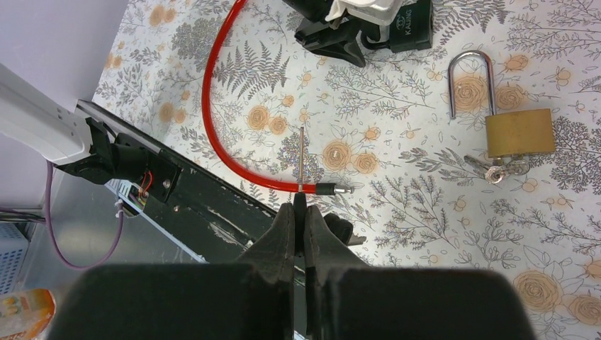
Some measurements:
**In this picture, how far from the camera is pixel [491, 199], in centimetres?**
~32.8 cm

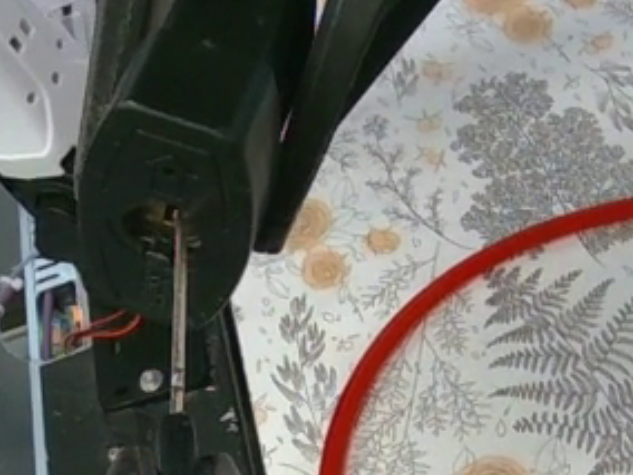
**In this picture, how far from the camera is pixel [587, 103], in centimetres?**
~62.9 cm

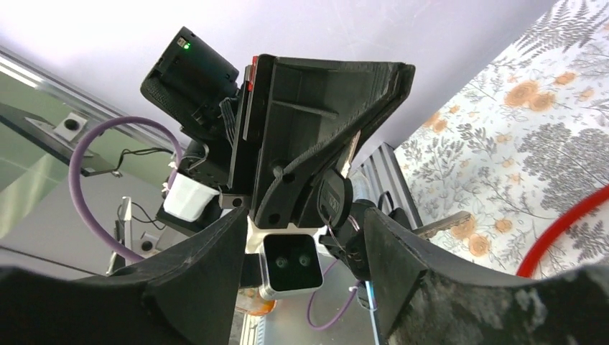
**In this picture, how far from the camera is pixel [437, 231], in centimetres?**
~45.9 cm

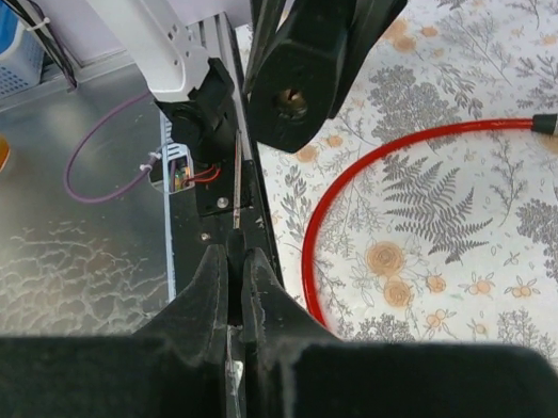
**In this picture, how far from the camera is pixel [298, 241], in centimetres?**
~54.4 cm

